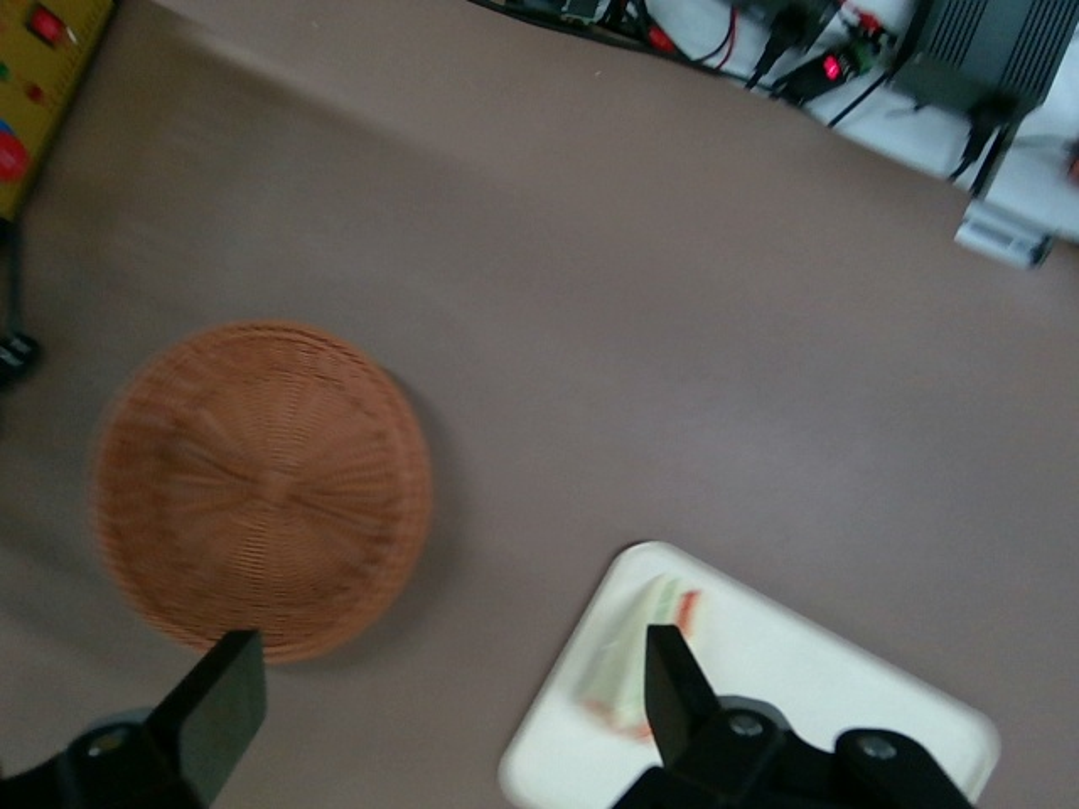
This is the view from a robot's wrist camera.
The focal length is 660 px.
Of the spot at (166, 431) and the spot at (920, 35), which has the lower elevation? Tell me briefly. The spot at (166, 431) is lower.
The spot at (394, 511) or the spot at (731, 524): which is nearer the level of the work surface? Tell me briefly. The spot at (731, 524) is lower.
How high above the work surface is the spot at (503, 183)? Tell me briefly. Its height is 0.0 cm.
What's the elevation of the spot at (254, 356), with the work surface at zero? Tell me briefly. Its height is 3.0 cm.
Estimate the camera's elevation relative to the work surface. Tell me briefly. It's 60.5 cm up.
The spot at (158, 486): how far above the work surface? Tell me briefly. It's 1.8 cm up.
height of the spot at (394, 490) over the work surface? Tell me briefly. Its height is 1.8 cm.
